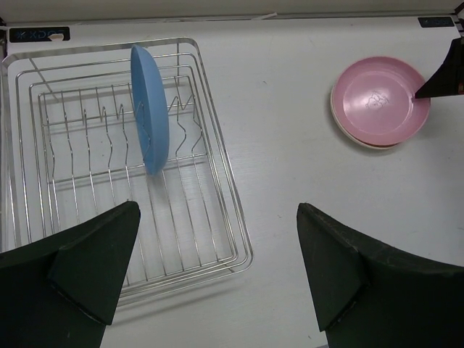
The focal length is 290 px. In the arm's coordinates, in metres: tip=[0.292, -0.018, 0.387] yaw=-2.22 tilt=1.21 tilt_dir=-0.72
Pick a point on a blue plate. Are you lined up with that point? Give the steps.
Blue plate: pixel (148, 94)
Spot straight below the gripper: (186, 251)
Gap right in the picture ≈ -0.062 m
Gap up in the picture ≈ 0.174 m
Picture right, in the arm's axes = (cos(yaw), sin(yaw)) = (cos(-2.22), sin(-2.22)) = (-0.605, -0.797)
Picture up, in the arm's axes = (-sin(yaw), cos(yaw)) = (0.797, -0.605)
Move = gap right × picture right + gap up × picture up = -0.062 × (-0.605, -0.797) + 0.174 × (0.797, -0.605) = (0.176, -0.056) m
New position = tip + move = (0.292, -0.018) + (0.176, -0.056) = (0.468, -0.074) m
Length of the move = √(0.176² + (-0.056)²) = 0.185 m
Lined up (within 0.02 m)? 0.185 ≥ 0.02, so no
